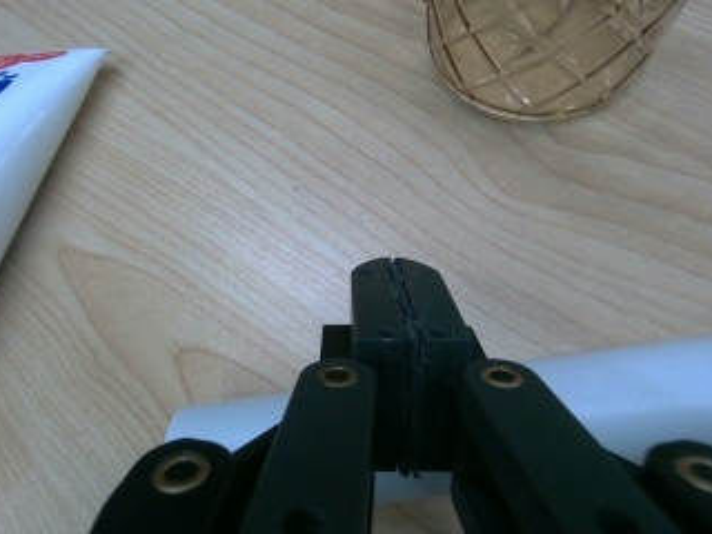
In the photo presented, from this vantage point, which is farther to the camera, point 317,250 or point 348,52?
point 348,52

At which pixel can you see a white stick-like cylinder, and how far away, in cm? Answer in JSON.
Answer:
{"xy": [661, 390], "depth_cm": 8.5}

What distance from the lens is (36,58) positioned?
166 millimetres

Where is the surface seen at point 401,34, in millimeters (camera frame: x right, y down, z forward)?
(17, -84, 175)

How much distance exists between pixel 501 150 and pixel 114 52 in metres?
0.153

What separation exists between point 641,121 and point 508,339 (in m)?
0.083

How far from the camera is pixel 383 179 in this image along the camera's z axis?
149 mm

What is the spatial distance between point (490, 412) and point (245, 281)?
92 millimetres

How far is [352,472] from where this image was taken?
0.173 ft

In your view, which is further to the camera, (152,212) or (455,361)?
(152,212)

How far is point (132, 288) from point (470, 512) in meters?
0.114

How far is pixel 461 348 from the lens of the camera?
77 millimetres

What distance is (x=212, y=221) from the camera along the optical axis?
0.489ft

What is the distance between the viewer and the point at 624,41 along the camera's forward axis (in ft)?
0.417

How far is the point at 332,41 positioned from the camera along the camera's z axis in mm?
177

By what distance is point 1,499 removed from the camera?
12.0 cm

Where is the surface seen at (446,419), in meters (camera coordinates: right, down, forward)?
(0.014, 0.025, 0.078)
